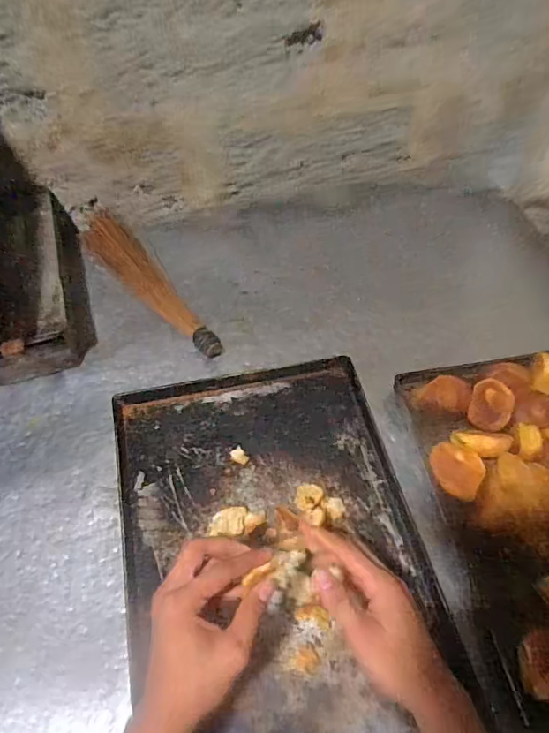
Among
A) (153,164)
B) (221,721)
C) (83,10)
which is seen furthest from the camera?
(153,164)

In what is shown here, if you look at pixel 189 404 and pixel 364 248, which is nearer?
pixel 189 404

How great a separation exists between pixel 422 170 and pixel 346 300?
0.384 meters

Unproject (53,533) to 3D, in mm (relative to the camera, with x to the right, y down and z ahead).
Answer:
(-279, 211, 610)

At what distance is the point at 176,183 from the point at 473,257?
0.526 metres

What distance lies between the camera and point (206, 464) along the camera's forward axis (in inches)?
26.06

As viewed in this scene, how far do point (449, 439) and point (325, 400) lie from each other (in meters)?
0.170

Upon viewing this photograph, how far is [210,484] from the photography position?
64.5cm

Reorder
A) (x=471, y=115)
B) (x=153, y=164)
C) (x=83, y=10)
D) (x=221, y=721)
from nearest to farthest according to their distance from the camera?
1. (x=221, y=721)
2. (x=83, y=10)
3. (x=153, y=164)
4. (x=471, y=115)

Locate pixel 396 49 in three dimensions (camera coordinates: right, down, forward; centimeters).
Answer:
(19.4, -50.5, 83.4)

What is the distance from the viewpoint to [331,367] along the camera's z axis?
2.384 feet

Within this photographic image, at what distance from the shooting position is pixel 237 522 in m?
0.601

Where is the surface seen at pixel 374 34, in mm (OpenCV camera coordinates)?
(151, -503, 794)

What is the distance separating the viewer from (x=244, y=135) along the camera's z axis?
34.43 inches

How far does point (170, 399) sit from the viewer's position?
70.7 cm

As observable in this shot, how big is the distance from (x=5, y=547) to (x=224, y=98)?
28.71 inches

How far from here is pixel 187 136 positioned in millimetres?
837

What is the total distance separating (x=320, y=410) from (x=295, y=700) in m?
0.350

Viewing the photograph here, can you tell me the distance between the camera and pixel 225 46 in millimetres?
753

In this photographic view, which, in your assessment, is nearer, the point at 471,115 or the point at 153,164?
the point at 153,164

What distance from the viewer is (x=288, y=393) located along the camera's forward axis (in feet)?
2.347

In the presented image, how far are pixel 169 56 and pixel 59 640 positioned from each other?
778mm

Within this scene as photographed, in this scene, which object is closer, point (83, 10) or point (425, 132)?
point (83, 10)
